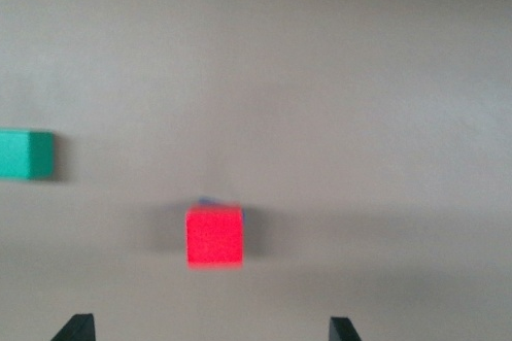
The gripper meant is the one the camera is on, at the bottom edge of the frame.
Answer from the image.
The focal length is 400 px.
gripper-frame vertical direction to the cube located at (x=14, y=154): up
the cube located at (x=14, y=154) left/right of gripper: left
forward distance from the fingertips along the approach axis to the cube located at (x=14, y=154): 0.23 metres
